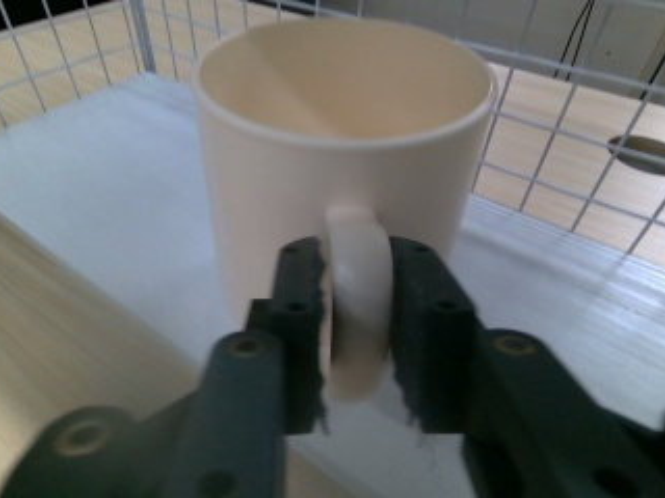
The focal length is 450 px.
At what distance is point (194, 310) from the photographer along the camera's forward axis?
173mm

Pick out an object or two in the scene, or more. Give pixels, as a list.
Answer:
- mug [346,146]

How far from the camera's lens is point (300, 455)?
0.495ft

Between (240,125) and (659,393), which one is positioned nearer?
(240,125)

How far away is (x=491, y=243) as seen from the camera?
21.0 cm

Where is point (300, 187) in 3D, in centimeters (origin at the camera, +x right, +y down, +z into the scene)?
(-0.7, -1.4, 10.0)

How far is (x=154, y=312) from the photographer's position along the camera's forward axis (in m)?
0.172

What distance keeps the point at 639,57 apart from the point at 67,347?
161.0cm

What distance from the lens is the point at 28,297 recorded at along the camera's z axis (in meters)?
0.195

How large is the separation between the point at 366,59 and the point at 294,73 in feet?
0.095

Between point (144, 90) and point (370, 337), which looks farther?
point (144, 90)

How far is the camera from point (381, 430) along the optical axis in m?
0.143

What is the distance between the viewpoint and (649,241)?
240 millimetres

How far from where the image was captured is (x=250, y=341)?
69 millimetres

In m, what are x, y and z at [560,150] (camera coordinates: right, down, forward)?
(0.152, -0.066, 0.309)

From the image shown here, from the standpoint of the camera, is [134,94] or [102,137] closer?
[102,137]

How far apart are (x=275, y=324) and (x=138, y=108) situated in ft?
0.893

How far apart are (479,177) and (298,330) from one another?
0.230 m
